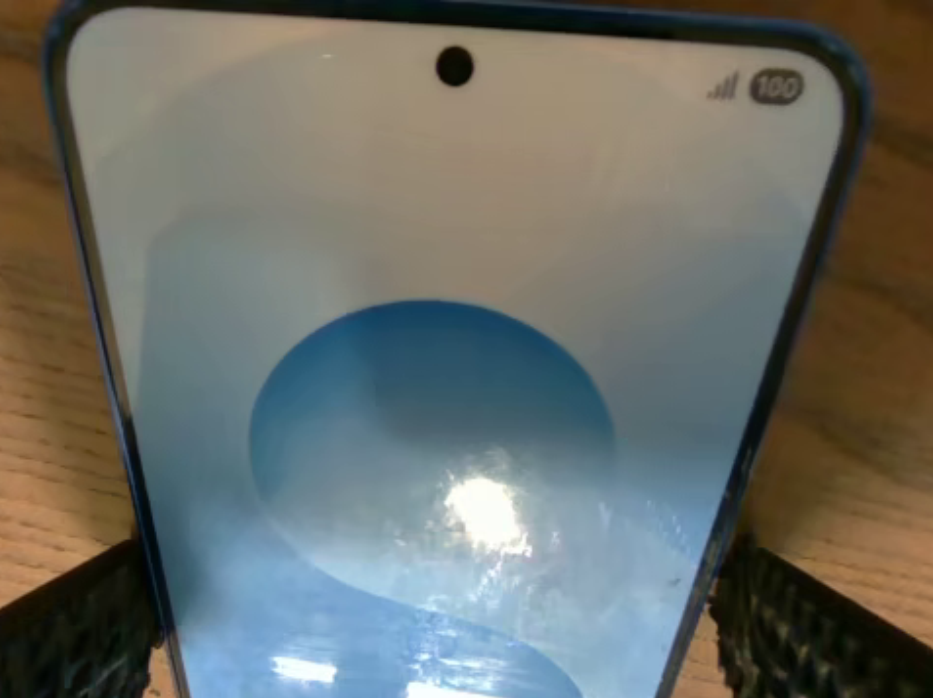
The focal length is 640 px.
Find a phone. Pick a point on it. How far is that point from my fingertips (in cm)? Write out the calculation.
Where the fingertips would meet: at (438, 577), depth ≈ 9.5 cm
Phone: at (454, 216), depth ≈ 6.4 cm
Ahead = object depth − fingertip depth = 6.4 − 9.5 = -3.1 cm
Right of the fingertips ≈ 0.2 cm
Down from the fingertips ≈ -4.7 cm
Straight-line distance = √(ahead² + right² + down²) = √((-3.1)² + 0.2² + (-4.7)²) = 5.6 cm
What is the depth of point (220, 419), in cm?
7.6
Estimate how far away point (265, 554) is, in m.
0.084
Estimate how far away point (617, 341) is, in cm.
6.9
